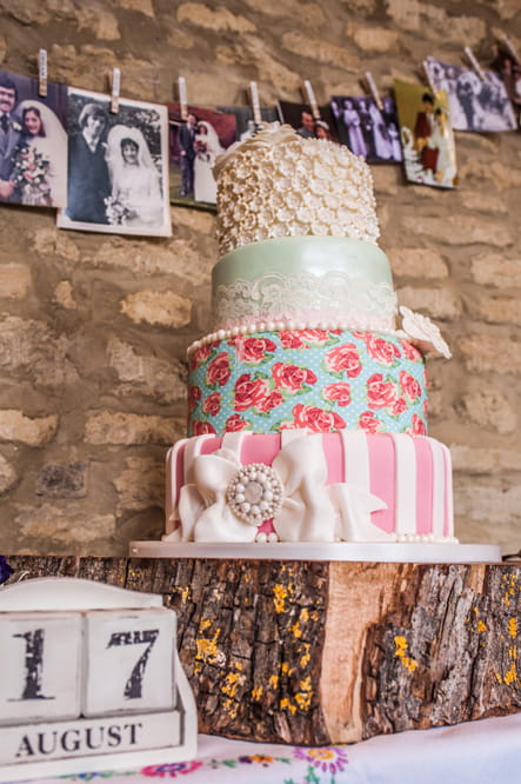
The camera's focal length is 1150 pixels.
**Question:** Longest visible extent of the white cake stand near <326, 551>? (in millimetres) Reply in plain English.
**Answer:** Roughly 329 millimeters.

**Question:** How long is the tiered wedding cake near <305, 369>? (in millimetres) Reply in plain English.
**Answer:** Maybe 413 millimeters.

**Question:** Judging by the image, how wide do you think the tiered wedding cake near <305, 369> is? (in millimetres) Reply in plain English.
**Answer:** Probably around 255 millimeters.

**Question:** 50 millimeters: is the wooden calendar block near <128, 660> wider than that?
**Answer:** yes

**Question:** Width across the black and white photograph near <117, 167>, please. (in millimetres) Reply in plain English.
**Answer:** Best guess: 145 millimeters.

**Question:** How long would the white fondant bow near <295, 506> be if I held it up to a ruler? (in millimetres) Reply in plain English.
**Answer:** Somewhere around 190 millimeters.

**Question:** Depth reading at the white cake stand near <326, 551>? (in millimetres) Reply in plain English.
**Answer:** About 1003 millimeters.

